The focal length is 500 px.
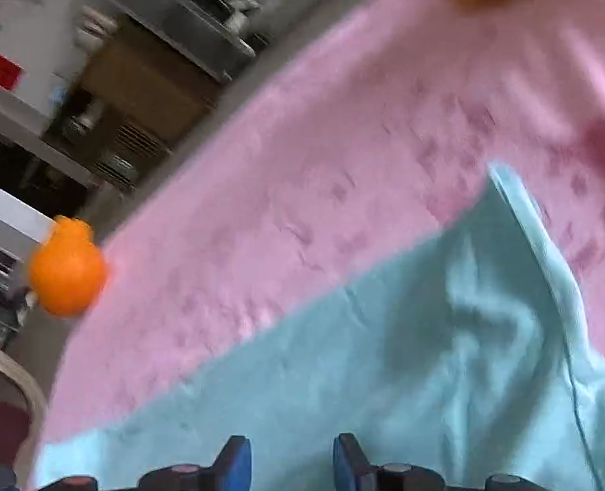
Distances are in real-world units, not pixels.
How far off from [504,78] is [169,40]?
2156 millimetres

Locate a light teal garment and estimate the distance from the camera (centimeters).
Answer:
(419, 349), 15.1 centimeters

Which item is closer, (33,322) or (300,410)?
(300,410)

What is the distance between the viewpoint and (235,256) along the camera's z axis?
0.991ft

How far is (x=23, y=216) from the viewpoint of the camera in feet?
10.788

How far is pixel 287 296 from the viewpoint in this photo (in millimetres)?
238

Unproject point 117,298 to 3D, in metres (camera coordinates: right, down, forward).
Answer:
(-0.176, 0.046, 0.450)

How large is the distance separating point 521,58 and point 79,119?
2.413 m

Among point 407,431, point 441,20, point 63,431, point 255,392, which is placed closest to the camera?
point 407,431

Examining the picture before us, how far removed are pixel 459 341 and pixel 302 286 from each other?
10.4 cm

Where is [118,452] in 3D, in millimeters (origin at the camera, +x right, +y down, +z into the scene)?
(-115, 124, 272)

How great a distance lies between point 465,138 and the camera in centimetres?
20.4

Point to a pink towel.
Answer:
(419,89)

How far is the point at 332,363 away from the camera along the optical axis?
0.180 meters

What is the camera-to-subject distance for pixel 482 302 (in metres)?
0.136

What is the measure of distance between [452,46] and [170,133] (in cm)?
216.3

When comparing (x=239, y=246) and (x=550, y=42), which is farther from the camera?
(x=239, y=246)

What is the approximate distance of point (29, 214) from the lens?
333.0cm

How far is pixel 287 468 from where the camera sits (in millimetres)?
165
